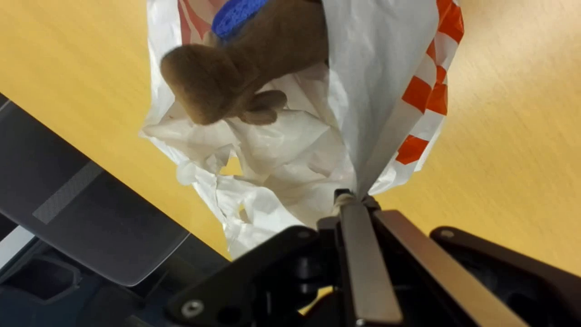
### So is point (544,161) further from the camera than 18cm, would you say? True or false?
true

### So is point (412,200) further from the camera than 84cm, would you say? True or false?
false

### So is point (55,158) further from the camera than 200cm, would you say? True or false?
false

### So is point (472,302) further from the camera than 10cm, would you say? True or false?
false

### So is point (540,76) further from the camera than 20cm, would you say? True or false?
true

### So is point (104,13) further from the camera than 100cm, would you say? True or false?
false

